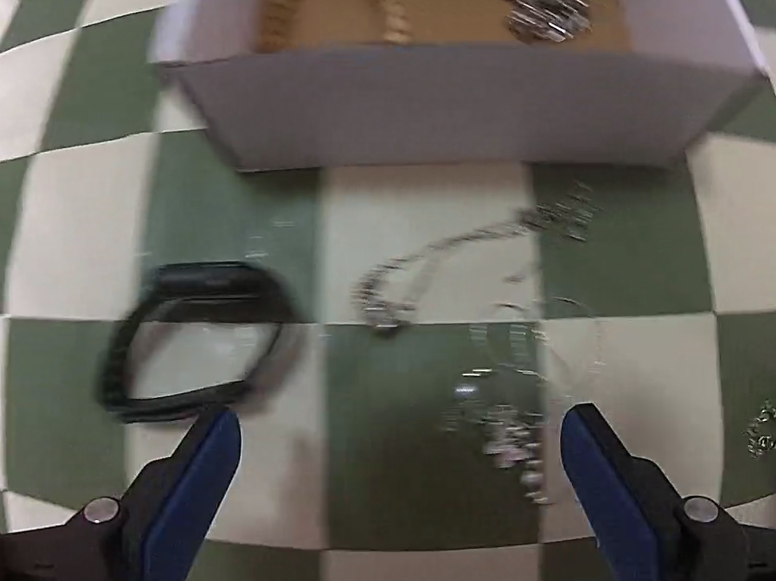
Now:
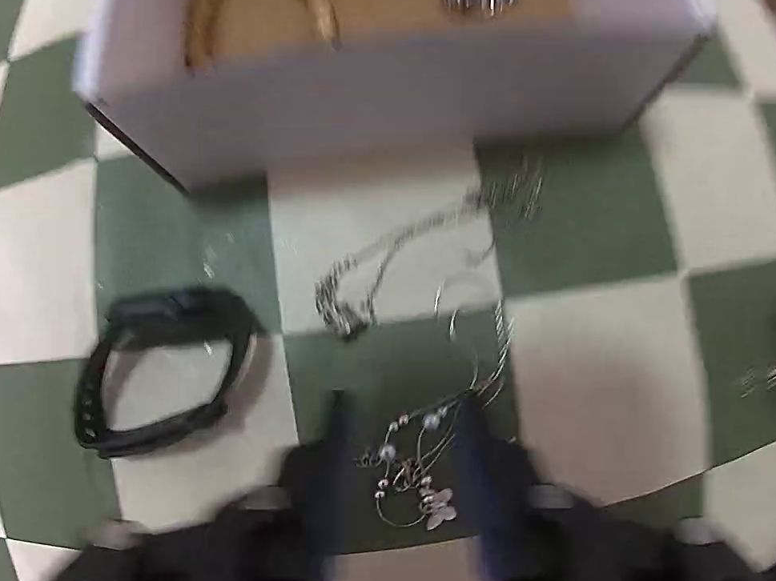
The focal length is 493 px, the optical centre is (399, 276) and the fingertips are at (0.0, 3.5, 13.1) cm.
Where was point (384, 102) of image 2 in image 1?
[454, 109]
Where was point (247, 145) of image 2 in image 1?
[311, 135]
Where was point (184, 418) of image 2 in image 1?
[210, 393]
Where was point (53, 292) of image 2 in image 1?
[95, 254]
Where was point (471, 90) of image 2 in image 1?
[530, 109]
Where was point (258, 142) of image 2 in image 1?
[321, 133]
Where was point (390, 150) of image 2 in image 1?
[447, 160]
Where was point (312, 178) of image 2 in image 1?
[368, 177]
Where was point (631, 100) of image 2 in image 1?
[682, 136]
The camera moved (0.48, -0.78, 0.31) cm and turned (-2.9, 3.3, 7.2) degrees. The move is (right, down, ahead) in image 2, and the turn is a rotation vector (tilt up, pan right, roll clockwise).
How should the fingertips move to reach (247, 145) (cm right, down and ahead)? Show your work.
In image 1: (311, 135)
Lens distortion: too large to triangulate
Depth ~ 15.2 cm
Right of the camera ~ -5.0 cm
Down from the camera ~ -4.3 cm
From the fingertips = (right, down, depth) - fingertips = (-5.0, -4.3, 15.2) - (0.0, 3.5, 13.1) = (-5.0, -7.8, 2.1) cm
Would closing now pinch that exact spot? no
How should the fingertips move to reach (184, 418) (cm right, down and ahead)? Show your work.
In image 1: (210, 393)
Lens distortion: too large to triangulate
Depth ~ 14.8 cm
Right of the camera ~ -7.1 cm
Down from the camera ~ 4.7 cm
From the fingertips = (right, down, depth) - fingertips = (-7.1, 4.7, 14.8) - (0.0, 3.5, 13.1) = (-7.1, 1.2, 1.7) cm
Would closing now pinch that exact spot? no
